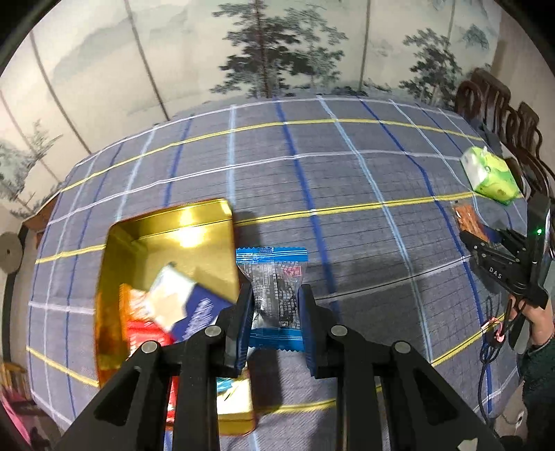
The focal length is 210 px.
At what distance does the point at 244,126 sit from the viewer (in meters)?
0.377

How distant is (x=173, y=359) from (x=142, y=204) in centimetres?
31.4

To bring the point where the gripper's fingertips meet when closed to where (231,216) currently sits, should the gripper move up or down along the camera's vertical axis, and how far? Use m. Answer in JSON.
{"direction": "up", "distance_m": 0.055}

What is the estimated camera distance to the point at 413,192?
275 mm

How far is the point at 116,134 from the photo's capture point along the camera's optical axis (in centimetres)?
76.6

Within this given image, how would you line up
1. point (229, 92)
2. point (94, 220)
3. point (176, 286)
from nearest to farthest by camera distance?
point (176, 286), point (94, 220), point (229, 92)

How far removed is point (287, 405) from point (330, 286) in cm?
13.4

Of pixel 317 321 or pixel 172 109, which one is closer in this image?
pixel 317 321

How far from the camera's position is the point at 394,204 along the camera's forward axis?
26.5cm

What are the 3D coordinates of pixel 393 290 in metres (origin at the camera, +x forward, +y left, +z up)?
(0.209, -0.132, -0.061)

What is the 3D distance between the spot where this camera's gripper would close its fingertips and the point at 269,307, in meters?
0.015

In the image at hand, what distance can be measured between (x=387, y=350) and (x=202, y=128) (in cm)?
46.8

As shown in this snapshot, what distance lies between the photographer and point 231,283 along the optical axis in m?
0.228

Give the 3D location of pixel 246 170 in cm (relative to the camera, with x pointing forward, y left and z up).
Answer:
(31.2, 4.6, 9.9)

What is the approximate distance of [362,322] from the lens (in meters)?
0.196

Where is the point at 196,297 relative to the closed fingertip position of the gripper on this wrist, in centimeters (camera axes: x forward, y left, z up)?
(3.3, 6.7, -1.7)

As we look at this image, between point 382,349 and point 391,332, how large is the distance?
15.7cm

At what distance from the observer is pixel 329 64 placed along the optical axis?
708 mm

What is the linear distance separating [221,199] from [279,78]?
82.1 centimetres

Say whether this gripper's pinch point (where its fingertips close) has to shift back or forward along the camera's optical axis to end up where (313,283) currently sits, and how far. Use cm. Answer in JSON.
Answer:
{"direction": "forward", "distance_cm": 9.0}

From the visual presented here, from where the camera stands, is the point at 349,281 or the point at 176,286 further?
the point at 349,281

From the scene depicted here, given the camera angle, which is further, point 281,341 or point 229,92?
point 229,92

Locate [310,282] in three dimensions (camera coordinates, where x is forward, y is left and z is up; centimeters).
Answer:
(22.2, -3.6, -4.9)

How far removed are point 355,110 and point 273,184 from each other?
0.298m

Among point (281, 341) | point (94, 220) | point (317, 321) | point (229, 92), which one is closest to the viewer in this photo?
point (317, 321)

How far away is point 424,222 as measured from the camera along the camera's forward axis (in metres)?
0.249

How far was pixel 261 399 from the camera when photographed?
164 mm
